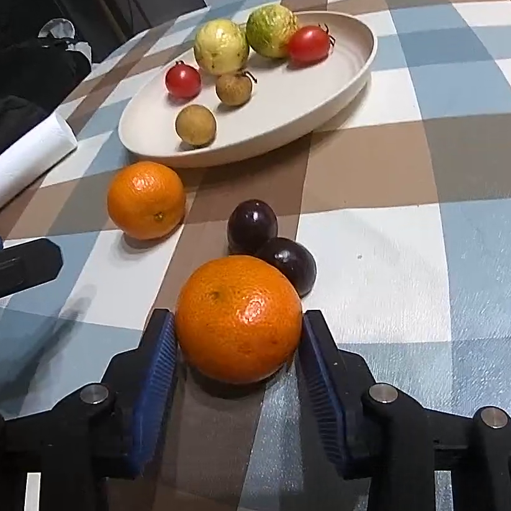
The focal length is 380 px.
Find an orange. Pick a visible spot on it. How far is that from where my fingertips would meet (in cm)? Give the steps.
Where the fingertips would meet: pixel (240, 335), depth ~ 12.9 cm
Orange: pixel (237, 320), depth ~ 10.9 cm
Forward = object depth - fingertip depth = 10.9 - 12.9 = -2.0 cm
Right of the fingertips ~ -0.1 cm
Down from the fingertips ~ -1.0 cm
Total distance = sqrt(forward**2 + right**2 + down**2) = sqrt((-2.0)**2 + (-0.1)**2 + (-1.0)**2) = 2.2 cm
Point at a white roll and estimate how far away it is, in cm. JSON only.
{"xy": [51, 140], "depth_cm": 32.7}
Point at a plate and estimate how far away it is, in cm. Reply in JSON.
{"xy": [292, 101], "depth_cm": 24.3}
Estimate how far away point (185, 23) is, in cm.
52.7
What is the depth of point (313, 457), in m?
0.107
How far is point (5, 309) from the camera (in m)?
0.228
